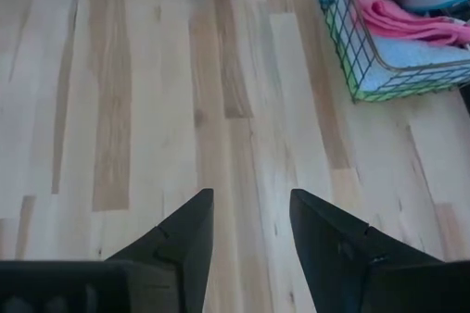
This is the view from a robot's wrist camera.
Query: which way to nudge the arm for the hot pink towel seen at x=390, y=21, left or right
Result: In the photo, the hot pink towel is found to the right of the gripper.
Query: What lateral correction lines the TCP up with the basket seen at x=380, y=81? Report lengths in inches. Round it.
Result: With respect to the gripper tips, the lateral displacement of the basket is 7 inches right.
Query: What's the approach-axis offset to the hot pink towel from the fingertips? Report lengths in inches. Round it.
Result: The hot pink towel lies ahead of the gripper tips, along the gripper axis, by 12 inches.
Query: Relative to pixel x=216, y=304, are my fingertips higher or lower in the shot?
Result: In the shot, the fingertips appear higher than pixel x=216, y=304.
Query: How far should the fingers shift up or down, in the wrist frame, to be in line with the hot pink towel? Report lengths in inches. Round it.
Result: For the arm to point straight at the hot pink towel, its up/down shift in the gripper's own frame is 3 inches up.
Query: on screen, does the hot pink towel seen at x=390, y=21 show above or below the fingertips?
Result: The hot pink towel seen at x=390, y=21 appears above the fingertips in the picture.
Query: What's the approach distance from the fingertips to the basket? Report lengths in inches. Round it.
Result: In the pointing direction, the distance still to close between the jaws and the basket is 11 inches.
